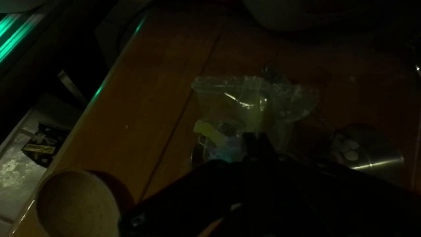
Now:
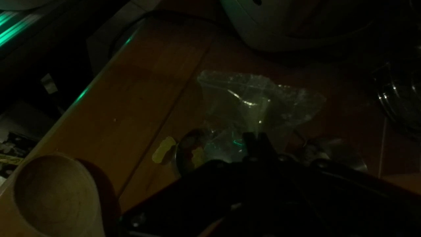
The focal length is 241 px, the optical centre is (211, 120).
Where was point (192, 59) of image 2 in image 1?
[202, 50]
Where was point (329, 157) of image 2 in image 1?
[358, 145]
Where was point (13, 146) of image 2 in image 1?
[44, 137]
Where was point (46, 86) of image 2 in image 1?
[62, 79]
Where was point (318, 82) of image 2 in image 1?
[345, 59]
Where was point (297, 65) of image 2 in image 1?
[320, 42]
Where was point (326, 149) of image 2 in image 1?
[356, 137]
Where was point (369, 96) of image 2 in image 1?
[404, 67]
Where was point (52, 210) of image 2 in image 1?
[76, 225]
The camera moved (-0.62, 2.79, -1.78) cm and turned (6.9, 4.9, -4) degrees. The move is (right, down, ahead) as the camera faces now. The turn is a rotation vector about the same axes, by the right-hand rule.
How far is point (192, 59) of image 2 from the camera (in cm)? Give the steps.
Match in image 1: (202, 50)
Lens distortion: small
With the camera's turn undone = (202, 50) rotated by (-6.9, -4.9, 4) degrees = (186, 79)
Shift in y = 79 - 59 = 20 px
Pixels from centre = 79 - 120 = -41 px
Depth = (focal length * move down - pixels from centre * move ahead) / shift = (241 * 2.79 - (-41) * (-1.78)) / 20 = (672.39 - 72.98) / 20 = 599.41 / 20 = 30.0 cm
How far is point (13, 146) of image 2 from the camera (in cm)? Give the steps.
Match in image 1: (44, 137)
Lens distortion: small
With the camera's turn undone = (44, 137) rotated by (-6.9, -4.9, 4) degrees = (7, 155)
Shift in y = 155 - 146 = 9 px, too small to triangulate
Depth by eye ~ 88.4 cm
